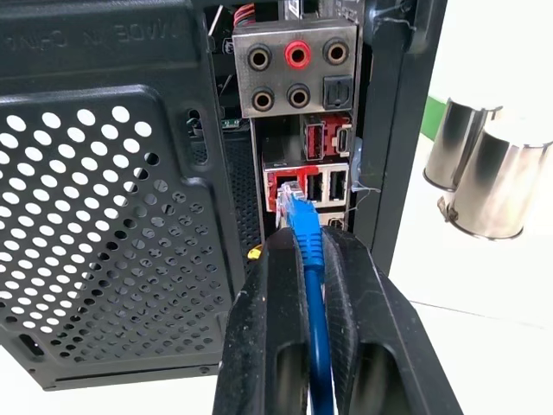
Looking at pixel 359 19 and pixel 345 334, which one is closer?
pixel 345 334

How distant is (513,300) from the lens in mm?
238

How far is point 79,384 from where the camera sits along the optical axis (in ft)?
0.64

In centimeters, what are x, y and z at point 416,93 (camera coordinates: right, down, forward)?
(4.8, -3.8, 11.3)

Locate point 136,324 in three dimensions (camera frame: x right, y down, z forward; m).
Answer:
(-0.068, 0.059, 0.170)

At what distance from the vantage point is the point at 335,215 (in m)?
0.14

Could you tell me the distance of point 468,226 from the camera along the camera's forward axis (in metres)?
0.30

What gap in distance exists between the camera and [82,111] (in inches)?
4.14

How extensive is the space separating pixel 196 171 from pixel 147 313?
0.09 m

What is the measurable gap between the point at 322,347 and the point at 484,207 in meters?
0.27

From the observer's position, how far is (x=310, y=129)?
0.395 ft

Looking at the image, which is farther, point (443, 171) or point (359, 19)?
point (443, 171)

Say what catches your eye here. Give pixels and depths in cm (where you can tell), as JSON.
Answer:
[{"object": "red-rimmed port", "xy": [283, 181], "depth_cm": 13.1}, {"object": "blue ethernet cable", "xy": [313, 286]}]

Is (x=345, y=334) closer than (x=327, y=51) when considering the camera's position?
Yes

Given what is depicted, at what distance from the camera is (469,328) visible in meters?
0.22

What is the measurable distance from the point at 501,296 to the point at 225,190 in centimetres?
22.4

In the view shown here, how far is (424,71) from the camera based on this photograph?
4.28 inches

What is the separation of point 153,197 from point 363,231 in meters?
0.09
